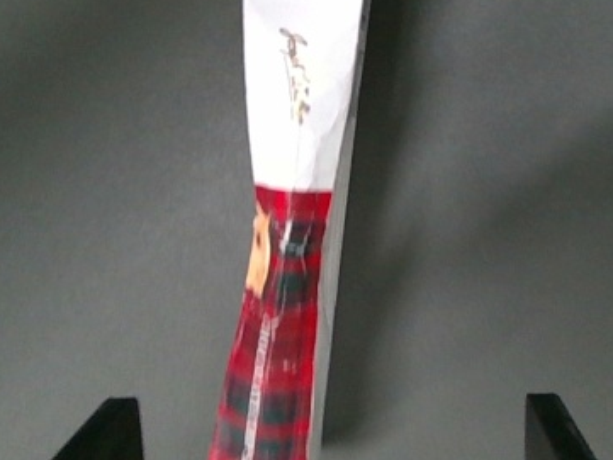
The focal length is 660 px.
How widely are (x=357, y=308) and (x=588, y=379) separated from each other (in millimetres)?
112

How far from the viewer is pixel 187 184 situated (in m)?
0.310

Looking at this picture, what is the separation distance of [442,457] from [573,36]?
204 millimetres

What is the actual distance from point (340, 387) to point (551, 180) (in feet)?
0.453

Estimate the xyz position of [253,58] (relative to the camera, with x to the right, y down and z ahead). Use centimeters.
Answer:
(-1.6, -5.4, 20.5)

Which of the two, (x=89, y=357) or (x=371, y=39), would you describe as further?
(x=89, y=357)

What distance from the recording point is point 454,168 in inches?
11.30

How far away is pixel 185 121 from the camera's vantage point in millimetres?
303

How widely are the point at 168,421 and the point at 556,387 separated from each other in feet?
0.613

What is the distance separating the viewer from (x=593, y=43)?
0.870ft

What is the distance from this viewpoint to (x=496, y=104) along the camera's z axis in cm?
27.8

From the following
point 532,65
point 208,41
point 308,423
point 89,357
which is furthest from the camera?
point 89,357

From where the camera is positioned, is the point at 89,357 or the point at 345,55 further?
the point at 89,357

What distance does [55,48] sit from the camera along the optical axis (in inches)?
12.11

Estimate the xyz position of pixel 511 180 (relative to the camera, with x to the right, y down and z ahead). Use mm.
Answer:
(91, -22, 284)

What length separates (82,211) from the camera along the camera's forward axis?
1.055 ft

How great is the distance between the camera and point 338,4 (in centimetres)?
20.3

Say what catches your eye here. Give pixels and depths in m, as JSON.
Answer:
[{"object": "red cookie box", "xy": [296, 197], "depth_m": 0.213}]
